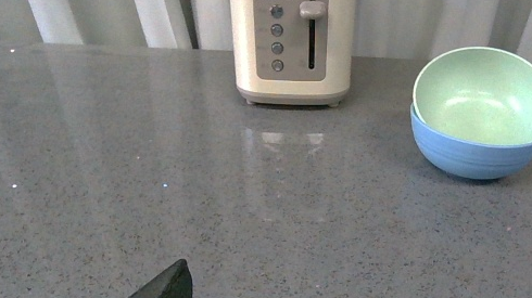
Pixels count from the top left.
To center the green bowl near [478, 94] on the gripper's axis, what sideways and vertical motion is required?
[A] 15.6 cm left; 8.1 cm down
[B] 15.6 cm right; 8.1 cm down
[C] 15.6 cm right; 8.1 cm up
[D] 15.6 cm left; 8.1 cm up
B
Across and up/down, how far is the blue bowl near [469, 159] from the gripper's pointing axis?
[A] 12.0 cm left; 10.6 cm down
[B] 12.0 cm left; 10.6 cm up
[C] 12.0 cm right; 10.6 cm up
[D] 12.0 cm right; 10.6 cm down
D
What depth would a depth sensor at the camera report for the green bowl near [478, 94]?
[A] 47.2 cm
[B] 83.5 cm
A
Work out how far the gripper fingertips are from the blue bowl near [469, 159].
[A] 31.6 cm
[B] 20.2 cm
A
